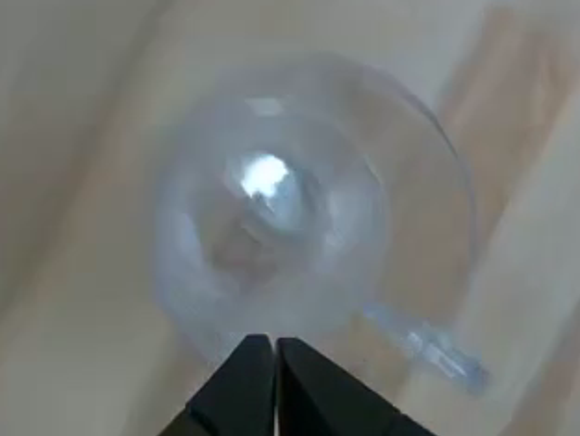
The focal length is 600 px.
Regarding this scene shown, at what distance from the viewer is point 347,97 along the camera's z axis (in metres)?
0.21

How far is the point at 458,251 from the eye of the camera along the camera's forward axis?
228 mm

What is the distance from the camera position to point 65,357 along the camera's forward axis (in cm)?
19.2

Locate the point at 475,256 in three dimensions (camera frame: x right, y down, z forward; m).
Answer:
(0.067, 0.015, 0.230)

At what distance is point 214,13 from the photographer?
20.1 centimetres

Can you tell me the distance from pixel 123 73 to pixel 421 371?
15.0cm

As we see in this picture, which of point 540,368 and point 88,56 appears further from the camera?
point 540,368

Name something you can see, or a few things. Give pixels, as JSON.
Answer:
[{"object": "clear glass cup", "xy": [299, 212]}]

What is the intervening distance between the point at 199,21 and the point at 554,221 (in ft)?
0.49

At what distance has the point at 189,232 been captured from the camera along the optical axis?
0.20m

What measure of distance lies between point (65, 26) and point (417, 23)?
0.12 metres

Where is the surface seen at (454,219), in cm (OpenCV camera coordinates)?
(5.9, 0.1, 22.7)

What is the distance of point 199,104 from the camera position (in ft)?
0.66

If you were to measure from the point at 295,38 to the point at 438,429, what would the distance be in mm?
152

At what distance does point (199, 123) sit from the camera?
0.20m

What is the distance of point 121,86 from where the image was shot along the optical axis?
0.636 ft
